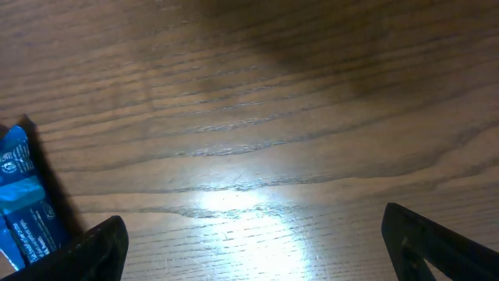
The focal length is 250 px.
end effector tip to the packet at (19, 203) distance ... 16.9 centimeters
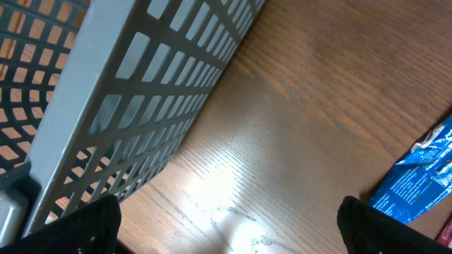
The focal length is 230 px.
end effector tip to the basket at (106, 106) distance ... 7.9 centimeters
